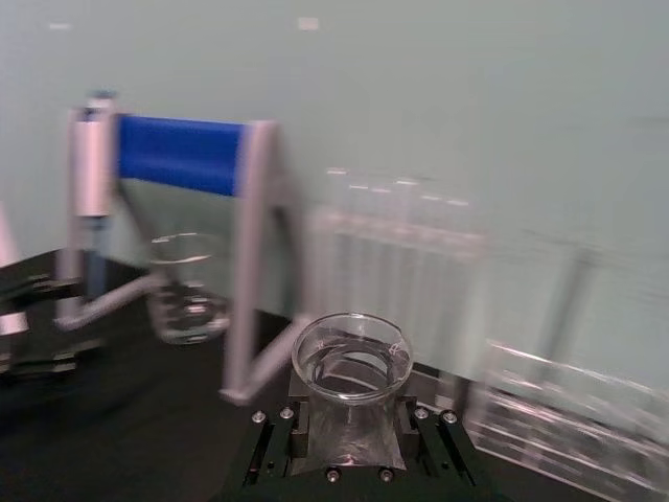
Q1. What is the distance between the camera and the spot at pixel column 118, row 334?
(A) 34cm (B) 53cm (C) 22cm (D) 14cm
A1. (B)

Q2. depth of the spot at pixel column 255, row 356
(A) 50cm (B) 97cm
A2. (A)

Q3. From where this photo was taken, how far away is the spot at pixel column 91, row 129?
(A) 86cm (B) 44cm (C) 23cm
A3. (B)

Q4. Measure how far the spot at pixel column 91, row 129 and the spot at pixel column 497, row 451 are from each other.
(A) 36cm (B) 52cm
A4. (B)

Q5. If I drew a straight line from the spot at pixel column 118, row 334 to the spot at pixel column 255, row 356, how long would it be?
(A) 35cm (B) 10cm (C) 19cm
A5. (C)

